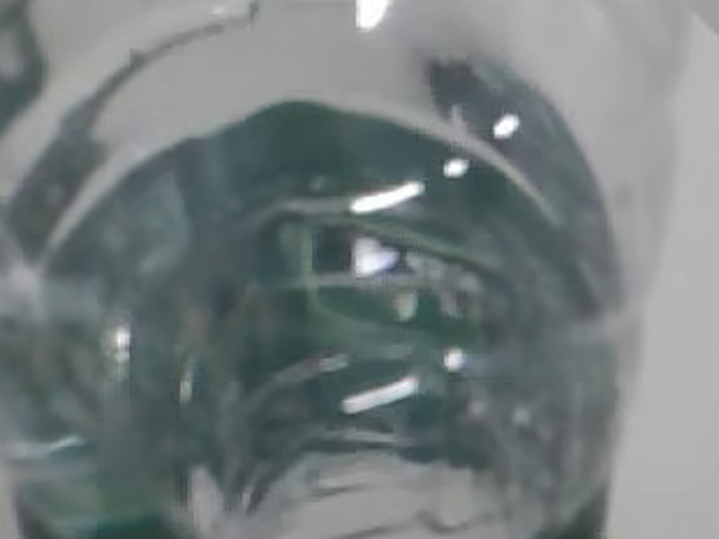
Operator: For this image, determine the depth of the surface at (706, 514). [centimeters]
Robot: 36.5
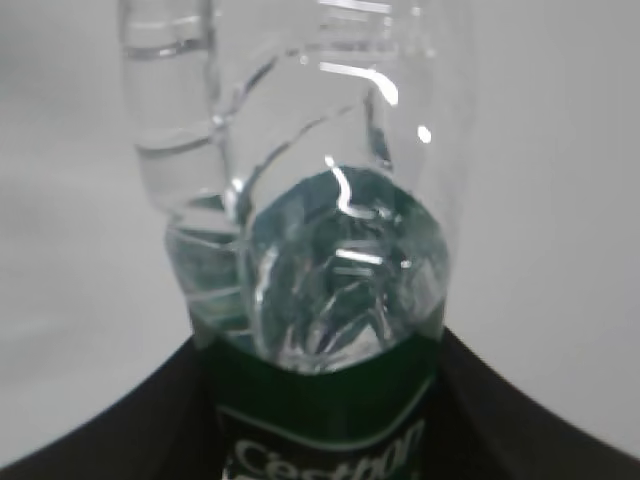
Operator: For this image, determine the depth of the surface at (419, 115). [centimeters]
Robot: 35.7
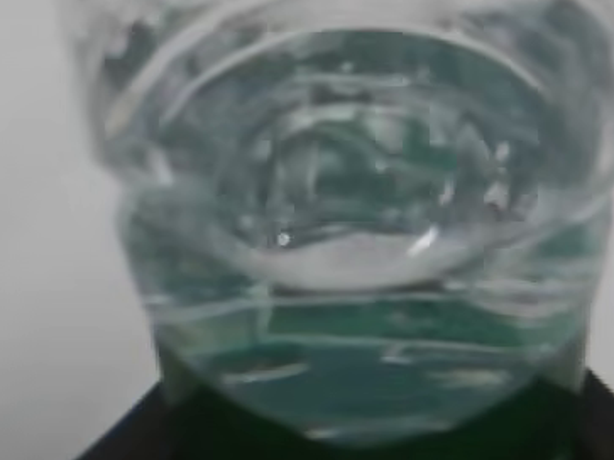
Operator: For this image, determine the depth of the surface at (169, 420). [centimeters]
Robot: 9.4
